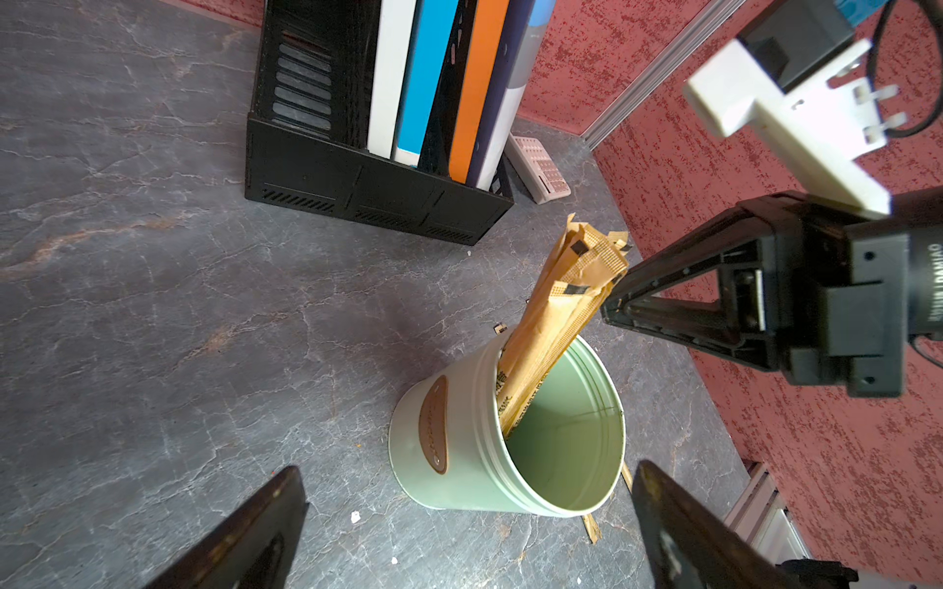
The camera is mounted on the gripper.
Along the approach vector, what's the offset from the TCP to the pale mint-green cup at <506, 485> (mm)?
roughly 49 mm
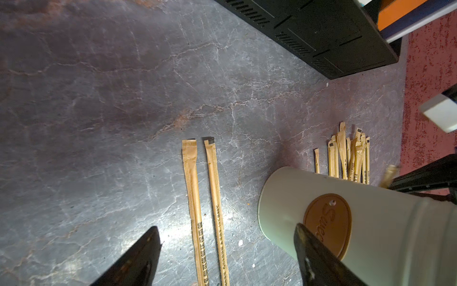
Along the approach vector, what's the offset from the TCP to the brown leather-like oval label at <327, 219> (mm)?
roughly 38 mm
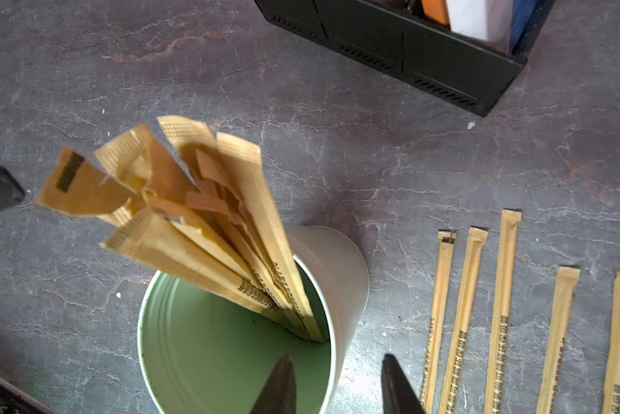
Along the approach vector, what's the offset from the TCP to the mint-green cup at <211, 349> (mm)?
roughly 69 mm
